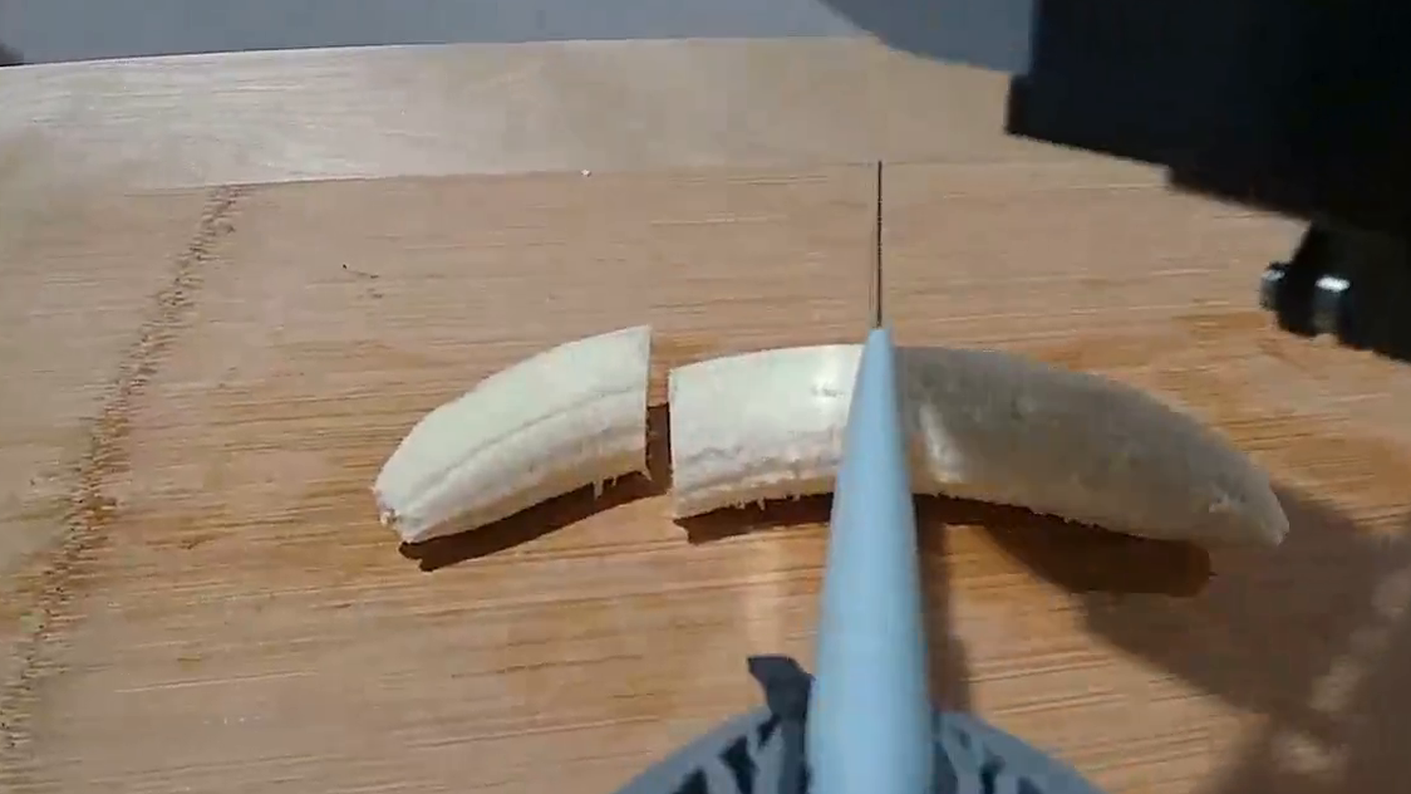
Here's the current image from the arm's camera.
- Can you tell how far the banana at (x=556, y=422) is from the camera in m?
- 0.216 meters, roughly.
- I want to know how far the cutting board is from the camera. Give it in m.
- Approximately 0.175 meters.
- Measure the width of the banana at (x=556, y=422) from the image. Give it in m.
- Roughly 0.025 meters.
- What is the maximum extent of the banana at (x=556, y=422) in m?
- 0.050 meters or so.
